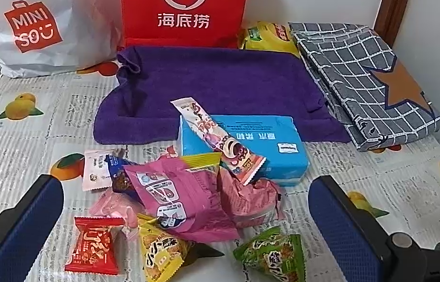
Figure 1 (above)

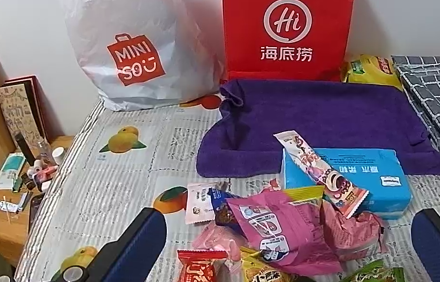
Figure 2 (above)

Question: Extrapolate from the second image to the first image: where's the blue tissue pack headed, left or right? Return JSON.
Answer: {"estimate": "left"}

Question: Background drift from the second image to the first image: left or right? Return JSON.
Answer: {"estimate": "left"}

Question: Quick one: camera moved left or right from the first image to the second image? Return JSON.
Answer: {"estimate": "left"}

